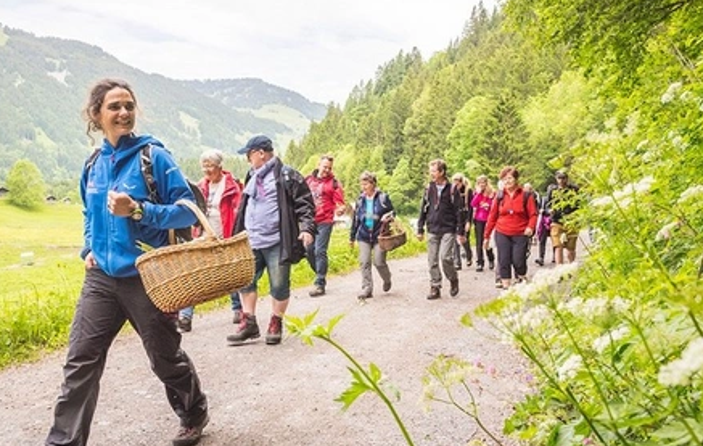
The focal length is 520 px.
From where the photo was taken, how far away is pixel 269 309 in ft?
28.0

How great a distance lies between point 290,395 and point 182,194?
222cm

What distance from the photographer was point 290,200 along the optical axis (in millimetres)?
6401

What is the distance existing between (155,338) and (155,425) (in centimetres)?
116

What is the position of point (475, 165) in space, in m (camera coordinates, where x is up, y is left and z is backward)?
(6.10, -12.87, -55.63)

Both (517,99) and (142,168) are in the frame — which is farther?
(517,99)

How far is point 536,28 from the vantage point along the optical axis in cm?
994

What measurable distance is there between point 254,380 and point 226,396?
0.44m

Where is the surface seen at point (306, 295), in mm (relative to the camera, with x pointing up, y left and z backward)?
(-1393, 886, -10125)

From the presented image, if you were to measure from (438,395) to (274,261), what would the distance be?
2569 mm

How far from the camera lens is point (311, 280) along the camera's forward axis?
11.7 m

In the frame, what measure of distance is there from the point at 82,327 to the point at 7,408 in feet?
7.41

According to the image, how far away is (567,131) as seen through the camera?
49.3 meters

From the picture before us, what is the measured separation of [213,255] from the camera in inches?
133

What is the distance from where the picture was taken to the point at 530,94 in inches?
2563

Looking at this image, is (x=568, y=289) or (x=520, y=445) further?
(x=520, y=445)

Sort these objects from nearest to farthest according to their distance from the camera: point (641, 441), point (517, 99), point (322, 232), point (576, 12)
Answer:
point (641, 441)
point (576, 12)
point (322, 232)
point (517, 99)

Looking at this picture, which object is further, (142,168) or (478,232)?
(478,232)

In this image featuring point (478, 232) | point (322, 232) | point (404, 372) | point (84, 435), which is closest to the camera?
point (84, 435)

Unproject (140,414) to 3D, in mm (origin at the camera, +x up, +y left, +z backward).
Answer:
(-1654, 1827, -4480)

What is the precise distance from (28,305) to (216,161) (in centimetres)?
364

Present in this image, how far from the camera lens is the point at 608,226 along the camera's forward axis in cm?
521

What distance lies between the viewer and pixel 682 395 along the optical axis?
164 cm
